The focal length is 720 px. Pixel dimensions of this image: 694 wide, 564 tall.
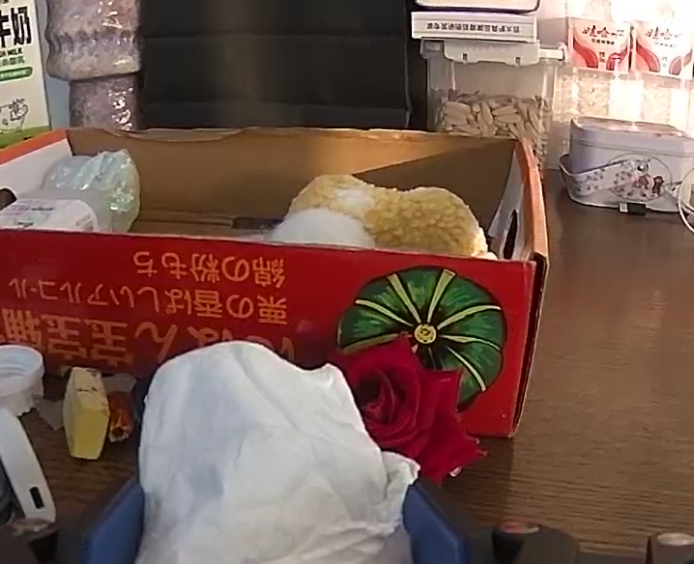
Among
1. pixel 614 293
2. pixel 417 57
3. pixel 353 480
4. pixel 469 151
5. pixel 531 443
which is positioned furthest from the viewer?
pixel 417 57

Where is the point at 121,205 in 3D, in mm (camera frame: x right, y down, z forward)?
(-144, -50, 445)

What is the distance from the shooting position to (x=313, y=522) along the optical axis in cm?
13.0

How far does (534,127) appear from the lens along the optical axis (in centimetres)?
56.8

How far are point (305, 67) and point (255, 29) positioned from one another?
58 millimetres

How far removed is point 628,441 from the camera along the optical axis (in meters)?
0.257

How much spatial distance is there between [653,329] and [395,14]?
34.4 cm

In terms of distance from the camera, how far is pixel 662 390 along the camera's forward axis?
0.292m

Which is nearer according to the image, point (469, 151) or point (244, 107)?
point (469, 151)

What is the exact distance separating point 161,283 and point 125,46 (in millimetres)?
470

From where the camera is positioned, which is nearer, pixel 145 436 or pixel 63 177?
pixel 145 436

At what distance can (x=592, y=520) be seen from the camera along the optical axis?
0.712 ft

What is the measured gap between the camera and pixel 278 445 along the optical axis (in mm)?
143

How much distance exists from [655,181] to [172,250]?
1.410ft

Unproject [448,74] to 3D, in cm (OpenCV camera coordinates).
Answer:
(8.5, -17.1, 57.4)

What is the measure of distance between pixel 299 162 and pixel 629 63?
334 millimetres

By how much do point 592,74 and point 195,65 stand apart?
360mm

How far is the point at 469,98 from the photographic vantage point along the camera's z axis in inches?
22.58

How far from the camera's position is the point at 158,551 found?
0.390 ft

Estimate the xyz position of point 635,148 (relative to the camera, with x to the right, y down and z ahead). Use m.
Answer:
(0.231, -0.108, 0.537)

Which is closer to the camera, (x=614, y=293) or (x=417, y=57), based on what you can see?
(x=614, y=293)

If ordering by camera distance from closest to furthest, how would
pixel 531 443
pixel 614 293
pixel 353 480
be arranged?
1. pixel 353 480
2. pixel 531 443
3. pixel 614 293

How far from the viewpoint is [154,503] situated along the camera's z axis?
0.133m
